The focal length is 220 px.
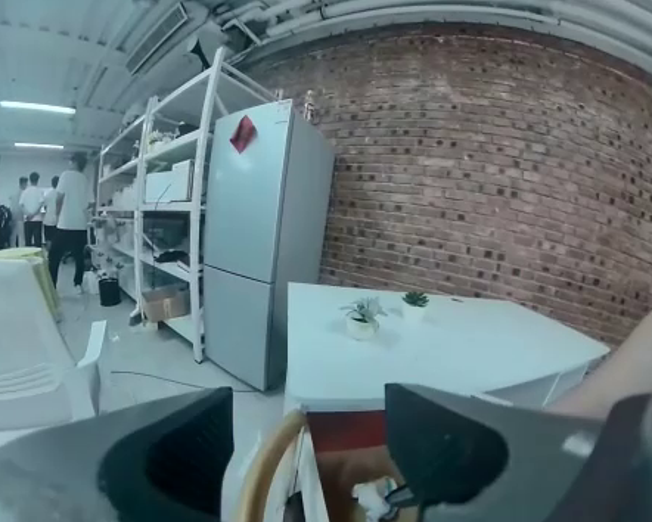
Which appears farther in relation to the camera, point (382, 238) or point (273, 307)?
point (382, 238)

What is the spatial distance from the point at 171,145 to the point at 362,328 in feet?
5.069

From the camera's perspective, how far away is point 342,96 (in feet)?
4.279

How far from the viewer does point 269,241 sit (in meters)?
0.944

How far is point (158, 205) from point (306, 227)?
1069 mm

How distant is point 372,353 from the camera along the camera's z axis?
40.4 centimetres

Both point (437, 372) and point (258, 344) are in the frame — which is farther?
point (258, 344)

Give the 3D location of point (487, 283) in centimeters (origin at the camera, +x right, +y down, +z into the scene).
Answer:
(87.7, 11.6, 108.0)

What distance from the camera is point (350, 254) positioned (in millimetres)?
1404

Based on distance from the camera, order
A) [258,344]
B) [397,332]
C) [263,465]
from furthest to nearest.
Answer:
[258,344]
[397,332]
[263,465]

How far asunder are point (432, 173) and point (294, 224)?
0.815 meters

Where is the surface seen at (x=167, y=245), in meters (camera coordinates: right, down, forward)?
(-1.518, -0.163, 1.842)

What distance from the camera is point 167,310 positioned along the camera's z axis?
1.320 meters

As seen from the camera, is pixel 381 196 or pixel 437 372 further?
pixel 381 196

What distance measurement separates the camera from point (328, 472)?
0.347m

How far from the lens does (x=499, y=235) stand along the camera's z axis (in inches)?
40.72

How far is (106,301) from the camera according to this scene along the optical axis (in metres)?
1.599

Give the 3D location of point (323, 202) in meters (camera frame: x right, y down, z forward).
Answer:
(-0.010, -0.346, 1.304)

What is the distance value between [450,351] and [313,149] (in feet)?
3.442

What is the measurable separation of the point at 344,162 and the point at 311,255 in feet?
2.058

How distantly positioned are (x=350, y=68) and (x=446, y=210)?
1134mm

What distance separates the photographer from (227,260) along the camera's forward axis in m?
1.049

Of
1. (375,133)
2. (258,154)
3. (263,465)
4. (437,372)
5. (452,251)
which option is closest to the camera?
(263,465)
